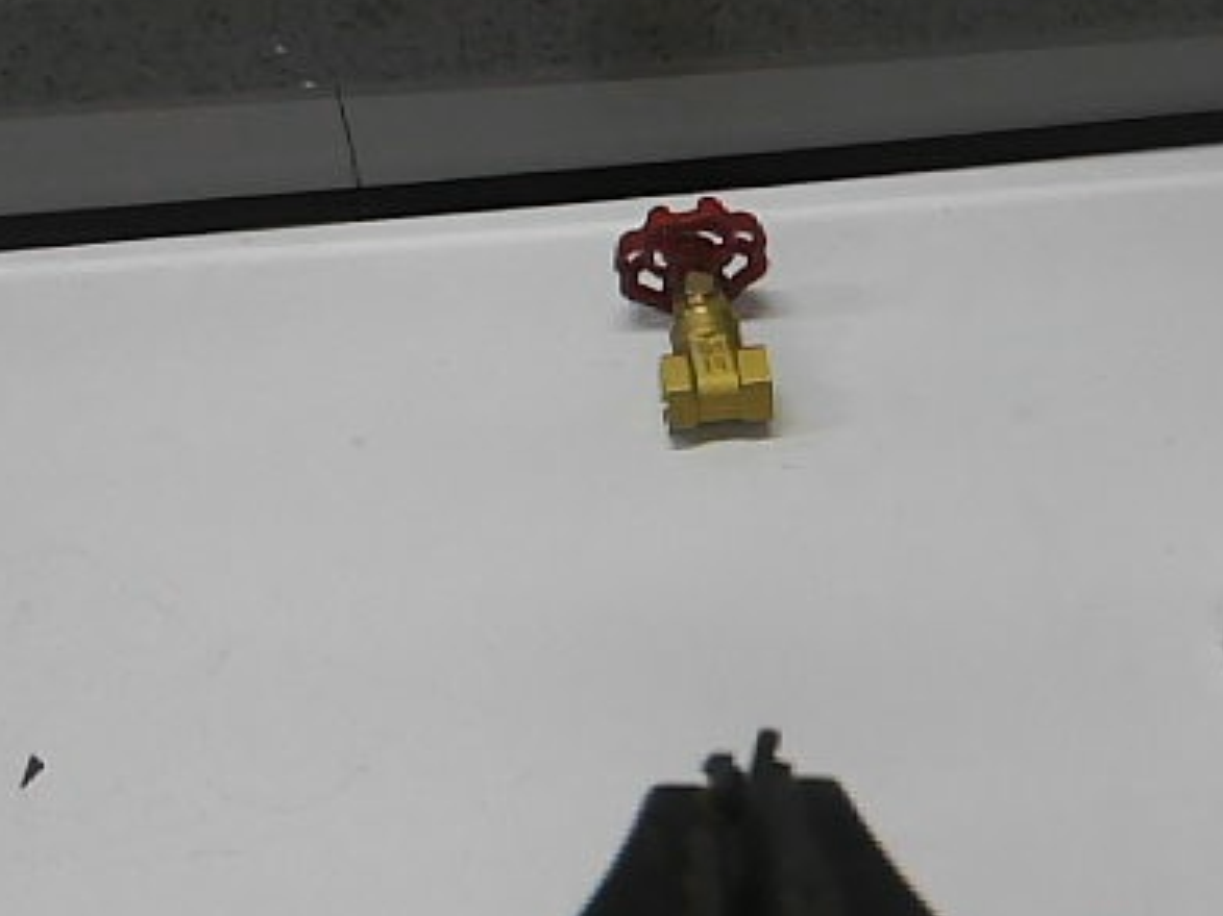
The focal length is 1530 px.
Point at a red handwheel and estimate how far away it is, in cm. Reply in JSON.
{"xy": [708, 239], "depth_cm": 50.1}
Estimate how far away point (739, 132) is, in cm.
57.1
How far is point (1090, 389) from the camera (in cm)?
50.3
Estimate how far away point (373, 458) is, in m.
0.485
